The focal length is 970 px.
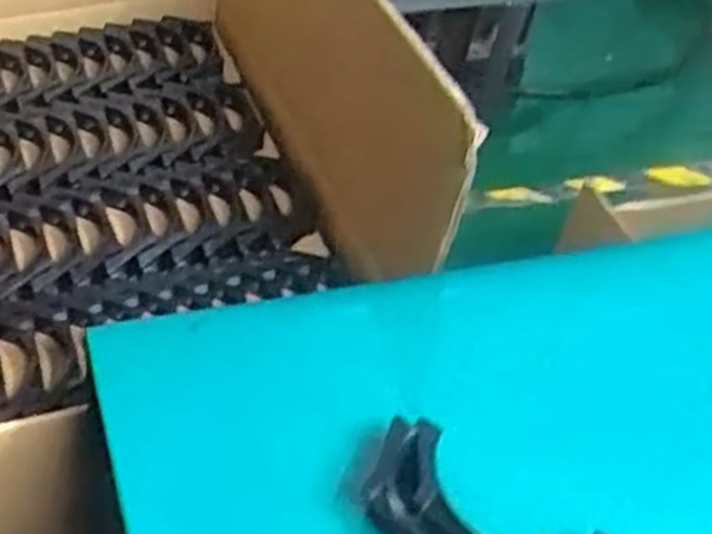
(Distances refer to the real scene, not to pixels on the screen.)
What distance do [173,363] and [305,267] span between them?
180 millimetres

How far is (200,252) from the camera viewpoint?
0.65 m

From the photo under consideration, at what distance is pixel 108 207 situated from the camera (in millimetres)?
672

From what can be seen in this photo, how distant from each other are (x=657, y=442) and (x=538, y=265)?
0.364ft

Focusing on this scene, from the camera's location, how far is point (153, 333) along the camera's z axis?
1.645 ft

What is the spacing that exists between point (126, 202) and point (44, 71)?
0.17m

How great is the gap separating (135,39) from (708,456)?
0.53 m

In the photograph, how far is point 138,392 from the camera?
1.613ft

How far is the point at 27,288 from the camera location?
603 mm

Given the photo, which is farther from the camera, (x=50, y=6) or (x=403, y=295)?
(x=50, y=6)

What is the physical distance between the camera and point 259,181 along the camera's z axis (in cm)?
71.9

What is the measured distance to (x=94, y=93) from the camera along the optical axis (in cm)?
73.6

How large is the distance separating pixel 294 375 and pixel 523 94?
1.42 m

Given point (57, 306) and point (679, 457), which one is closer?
point (679, 457)

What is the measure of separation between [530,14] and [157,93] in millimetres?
1209

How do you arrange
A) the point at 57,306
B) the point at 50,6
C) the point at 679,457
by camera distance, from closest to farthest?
the point at 679,457, the point at 57,306, the point at 50,6

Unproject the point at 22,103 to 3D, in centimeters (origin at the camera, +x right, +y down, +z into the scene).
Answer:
(-25.8, -12.6, 71.5)

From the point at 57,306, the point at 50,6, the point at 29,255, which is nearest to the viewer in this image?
the point at 57,306

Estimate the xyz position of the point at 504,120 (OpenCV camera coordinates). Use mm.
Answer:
(252, -261, 1770)

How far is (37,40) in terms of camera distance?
774 mm

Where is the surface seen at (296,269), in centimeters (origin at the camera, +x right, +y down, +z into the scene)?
(-4.1, 0.1, 66.0)

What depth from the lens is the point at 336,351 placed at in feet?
1.66
